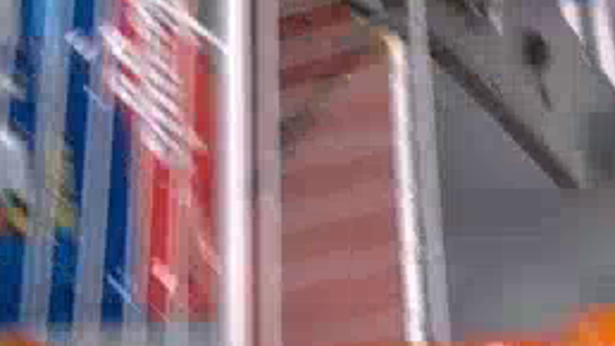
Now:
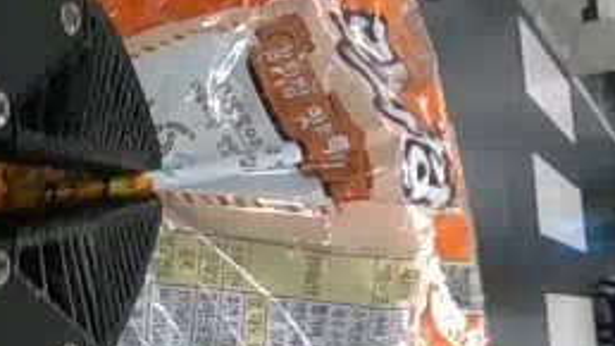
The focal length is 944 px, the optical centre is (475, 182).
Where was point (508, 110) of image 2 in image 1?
out of view
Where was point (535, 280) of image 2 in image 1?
out of view
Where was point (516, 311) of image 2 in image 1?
out of view
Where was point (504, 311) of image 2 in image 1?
out of view
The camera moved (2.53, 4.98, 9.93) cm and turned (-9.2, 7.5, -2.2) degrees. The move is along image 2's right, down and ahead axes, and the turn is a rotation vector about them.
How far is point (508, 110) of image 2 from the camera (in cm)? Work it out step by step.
In image 1: out of view, so can't triangulate
Depth ≈ 541.1 cm
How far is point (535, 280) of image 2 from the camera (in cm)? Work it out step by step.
In image 1: out of view, so can't triangulate
Depth ≈ 552.1 cm
